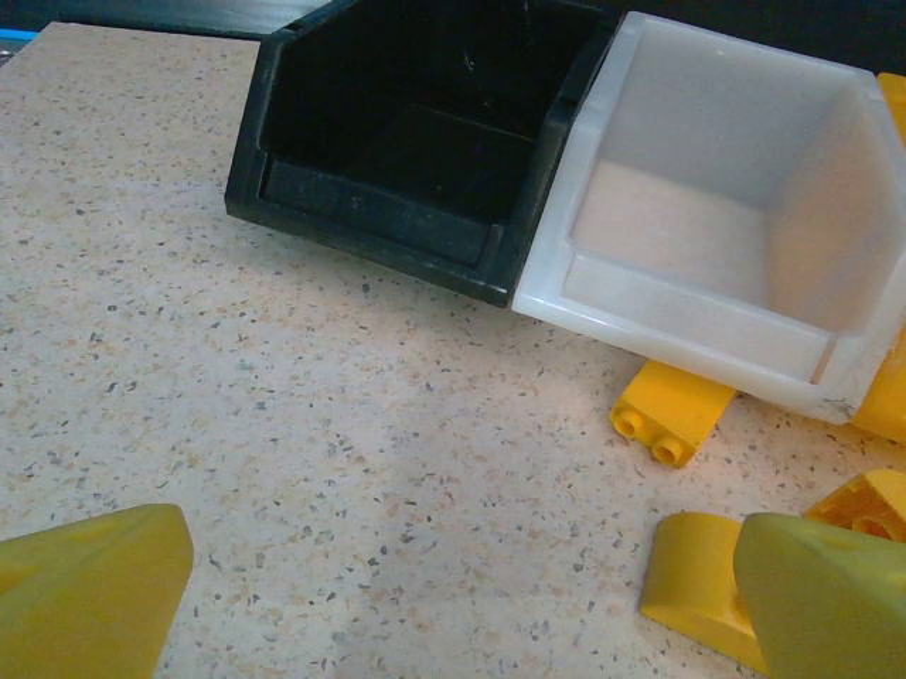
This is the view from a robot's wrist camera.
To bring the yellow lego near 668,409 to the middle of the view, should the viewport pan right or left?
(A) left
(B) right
B
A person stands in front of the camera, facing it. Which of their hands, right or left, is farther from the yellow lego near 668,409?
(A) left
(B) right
B
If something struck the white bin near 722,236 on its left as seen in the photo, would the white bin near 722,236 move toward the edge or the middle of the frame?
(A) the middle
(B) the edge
B
